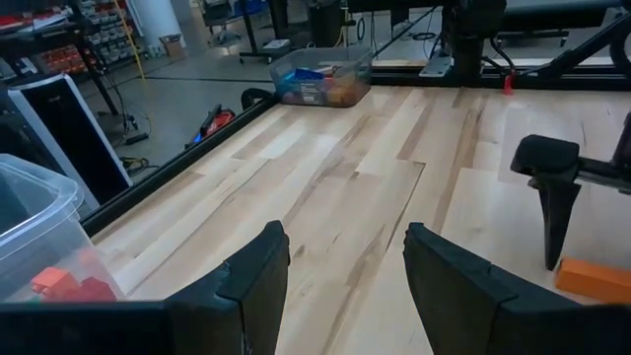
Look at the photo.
Query: How far apart sideways are the gripper tips and the orange bar located at [593, 280], and in what direction?
Result: right by 7.8 inches
Query: Given the gripper's current pointing direction, how far ahead of the fingertips is the orange bar located at [593, 280]?
Result: around 4.1 inches
